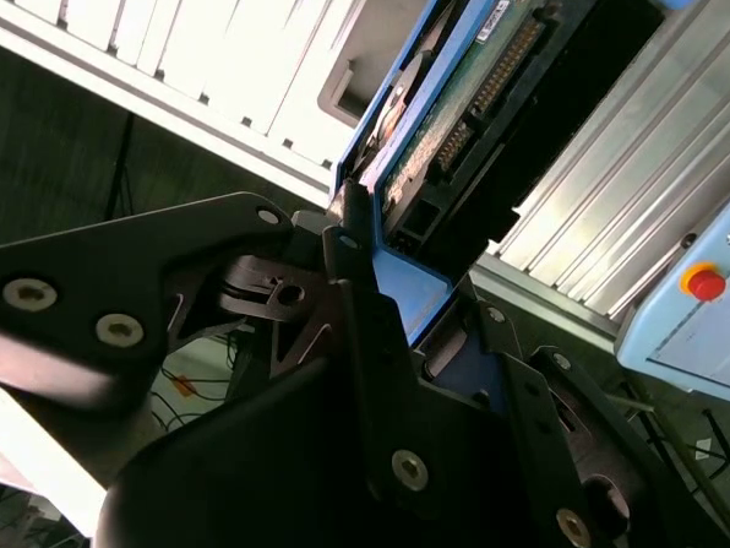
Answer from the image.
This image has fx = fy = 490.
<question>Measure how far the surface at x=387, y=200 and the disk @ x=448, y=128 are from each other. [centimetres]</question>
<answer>3.2 centimetres</answer>
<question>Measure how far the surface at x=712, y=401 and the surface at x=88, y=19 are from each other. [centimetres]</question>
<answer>219.4 centimetres</answer>
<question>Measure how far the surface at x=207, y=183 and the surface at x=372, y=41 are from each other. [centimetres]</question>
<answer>101.2 centimetres</answer>
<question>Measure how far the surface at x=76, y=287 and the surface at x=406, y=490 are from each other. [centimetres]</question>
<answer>5.6 centimetres</answer>
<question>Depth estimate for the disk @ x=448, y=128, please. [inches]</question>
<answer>4.9 inches</answer>
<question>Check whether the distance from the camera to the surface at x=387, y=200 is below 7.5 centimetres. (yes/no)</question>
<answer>No</answer>
